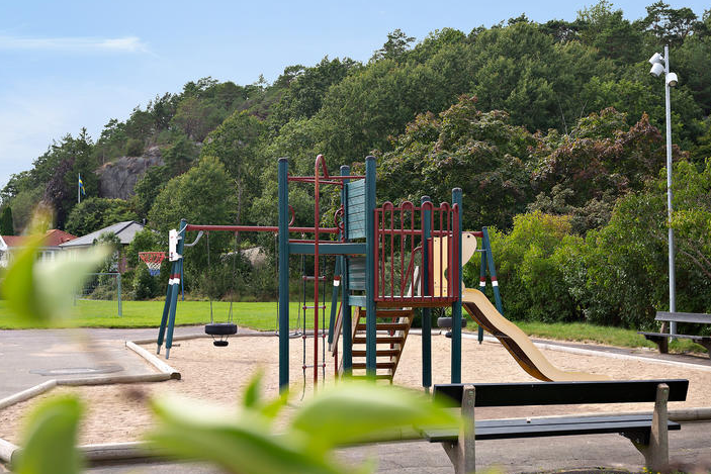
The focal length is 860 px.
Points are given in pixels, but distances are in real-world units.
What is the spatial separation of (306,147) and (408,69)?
7.81 meters

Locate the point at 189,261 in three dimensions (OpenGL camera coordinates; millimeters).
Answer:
(-9098, -1314, -47693)

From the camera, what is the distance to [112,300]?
158 feet

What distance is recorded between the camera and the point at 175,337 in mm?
20985

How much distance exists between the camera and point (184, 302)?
133ft

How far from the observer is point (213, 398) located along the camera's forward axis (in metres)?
11.1

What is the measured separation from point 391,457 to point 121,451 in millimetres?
2275

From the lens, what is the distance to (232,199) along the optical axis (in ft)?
198

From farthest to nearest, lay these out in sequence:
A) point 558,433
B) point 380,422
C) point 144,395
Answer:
point 558,433 → point 144,395 → point 380,422

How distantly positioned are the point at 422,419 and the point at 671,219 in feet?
60.4

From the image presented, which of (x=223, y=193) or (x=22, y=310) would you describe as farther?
(x=223, y=193)

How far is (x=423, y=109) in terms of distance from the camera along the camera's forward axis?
48616mm

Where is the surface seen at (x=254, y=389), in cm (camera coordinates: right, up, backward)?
(-5, -7, -42)

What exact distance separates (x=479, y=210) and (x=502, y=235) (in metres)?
9.47

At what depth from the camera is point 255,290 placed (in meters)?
44.1

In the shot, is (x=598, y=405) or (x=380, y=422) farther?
(x=598, y=405)

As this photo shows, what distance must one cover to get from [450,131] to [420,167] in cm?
205

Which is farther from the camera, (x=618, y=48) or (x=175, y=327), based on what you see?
(x=618, y=48)

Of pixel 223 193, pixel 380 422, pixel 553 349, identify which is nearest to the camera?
pixel 380 422

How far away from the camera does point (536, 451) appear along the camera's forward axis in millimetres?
8047

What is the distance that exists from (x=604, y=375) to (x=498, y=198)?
23914mm

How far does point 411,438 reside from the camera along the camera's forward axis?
290 inches

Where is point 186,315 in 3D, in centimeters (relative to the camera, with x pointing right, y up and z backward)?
(-577, -268, -2980)
